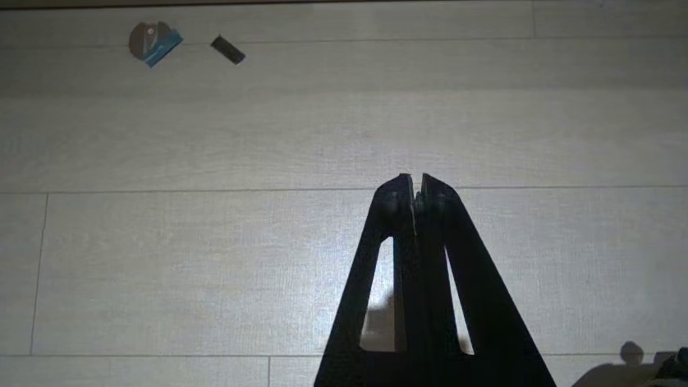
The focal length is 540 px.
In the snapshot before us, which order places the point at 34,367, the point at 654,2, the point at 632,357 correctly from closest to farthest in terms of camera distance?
the point at 632,357 → the point at 34,367 → the point at 654,2

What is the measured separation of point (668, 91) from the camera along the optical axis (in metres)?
0.65

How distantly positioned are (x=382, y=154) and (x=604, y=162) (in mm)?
270

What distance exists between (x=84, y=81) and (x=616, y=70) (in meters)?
0.68

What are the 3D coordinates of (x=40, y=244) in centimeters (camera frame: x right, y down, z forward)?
(-37.0, 6.3, 66.7)

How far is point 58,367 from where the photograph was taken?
0.63m

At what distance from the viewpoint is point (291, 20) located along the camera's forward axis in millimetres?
709

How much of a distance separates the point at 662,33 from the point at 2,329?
2.930 feet

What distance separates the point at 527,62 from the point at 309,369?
46.1 cm

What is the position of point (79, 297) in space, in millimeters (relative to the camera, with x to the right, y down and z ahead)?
(-315, 124, 647)

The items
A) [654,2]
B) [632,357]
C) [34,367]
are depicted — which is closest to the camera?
[632,357]

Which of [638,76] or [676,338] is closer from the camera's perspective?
[676,338]

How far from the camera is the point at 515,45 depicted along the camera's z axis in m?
0.68

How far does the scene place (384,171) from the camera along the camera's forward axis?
66.0 centimetres

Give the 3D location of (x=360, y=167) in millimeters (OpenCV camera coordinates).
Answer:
(22, -32, 658)

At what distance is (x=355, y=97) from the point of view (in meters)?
0.68

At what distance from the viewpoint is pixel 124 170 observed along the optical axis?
2.229 feet

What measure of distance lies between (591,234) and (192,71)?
21.08 inches

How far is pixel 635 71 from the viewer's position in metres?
0.66

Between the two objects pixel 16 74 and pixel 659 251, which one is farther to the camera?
pixel 16 74

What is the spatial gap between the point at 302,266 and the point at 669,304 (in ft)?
1.41

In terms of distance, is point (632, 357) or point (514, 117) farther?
point (514, 117)

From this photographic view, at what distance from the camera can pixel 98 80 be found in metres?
0.71
